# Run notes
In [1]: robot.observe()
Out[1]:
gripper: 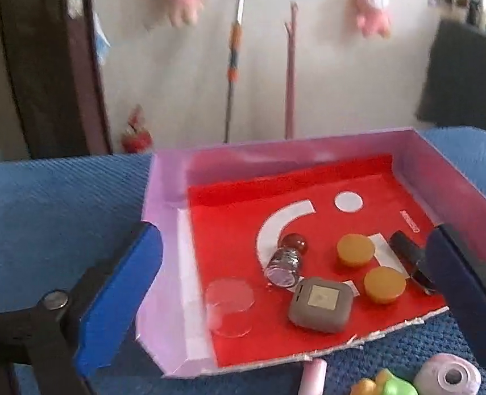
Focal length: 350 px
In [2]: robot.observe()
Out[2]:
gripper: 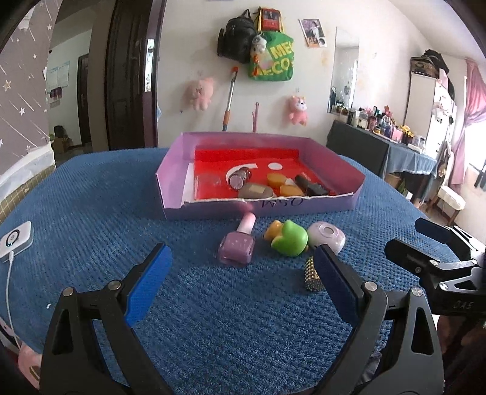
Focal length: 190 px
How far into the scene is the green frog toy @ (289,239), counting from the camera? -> About 191 mm
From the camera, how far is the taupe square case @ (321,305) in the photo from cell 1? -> About 271 mm
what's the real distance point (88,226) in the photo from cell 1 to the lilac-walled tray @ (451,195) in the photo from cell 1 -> About 405 mm
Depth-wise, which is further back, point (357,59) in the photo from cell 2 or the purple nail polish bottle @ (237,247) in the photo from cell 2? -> Point (357,59) in the photo from cell 2
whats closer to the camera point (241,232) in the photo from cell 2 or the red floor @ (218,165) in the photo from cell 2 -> Point (241,232) in the photo from cell 2
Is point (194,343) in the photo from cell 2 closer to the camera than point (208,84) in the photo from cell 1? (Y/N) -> Y
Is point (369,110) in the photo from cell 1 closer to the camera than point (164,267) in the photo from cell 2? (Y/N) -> N
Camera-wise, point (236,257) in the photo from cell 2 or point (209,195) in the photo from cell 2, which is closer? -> Point (236,257) in the photo from cell 2
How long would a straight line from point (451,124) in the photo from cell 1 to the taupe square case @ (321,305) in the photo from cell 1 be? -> About 1475 mm
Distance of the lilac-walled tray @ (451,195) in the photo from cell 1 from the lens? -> About 334 mm
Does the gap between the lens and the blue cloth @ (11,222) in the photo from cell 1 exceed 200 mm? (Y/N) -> Y
